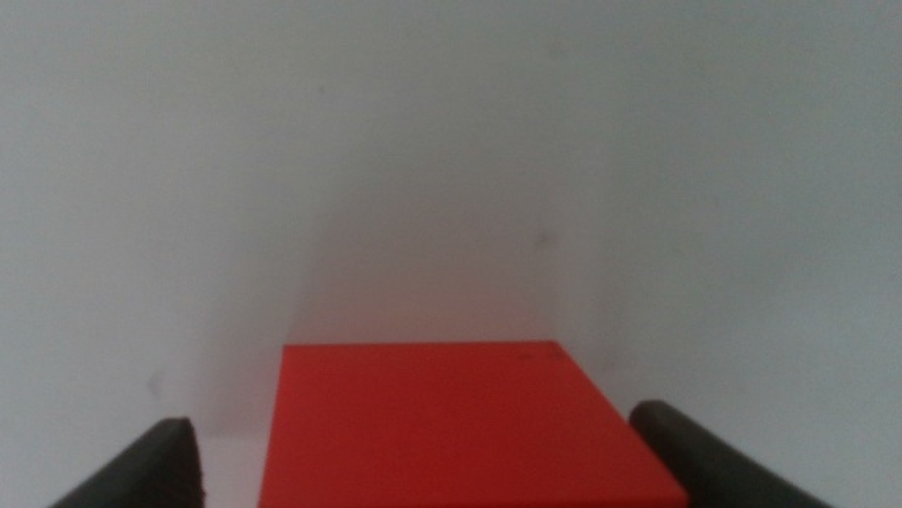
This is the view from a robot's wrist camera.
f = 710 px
Q1. Before grasping the red cube at (x=464, y=450), what lateral and vertical alignment move is needed?
A1. 4 mm to the right; 14 mm up

